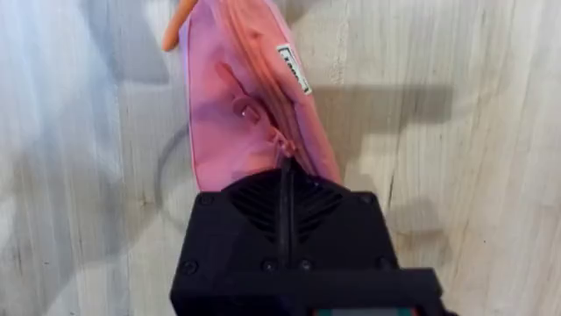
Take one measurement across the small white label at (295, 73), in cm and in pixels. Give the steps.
Real size ≈ 3.2 cm
Edges: (282, 45), (306, 94)
Size in pixels = √((306 - 282)² + (94 - 45)²) = 55 px
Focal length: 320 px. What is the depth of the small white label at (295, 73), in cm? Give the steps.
Depth = focal length × real size / size in pixels = 320 × 3.2 / 55 = 18.6 cm
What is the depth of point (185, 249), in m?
0.136
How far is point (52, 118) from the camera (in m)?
0.270
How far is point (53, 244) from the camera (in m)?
0.296
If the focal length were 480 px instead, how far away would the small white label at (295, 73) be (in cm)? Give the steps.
Depth = focal length × real size / size in pixels = 480 × 3.2 / 55 = 27.9 cm
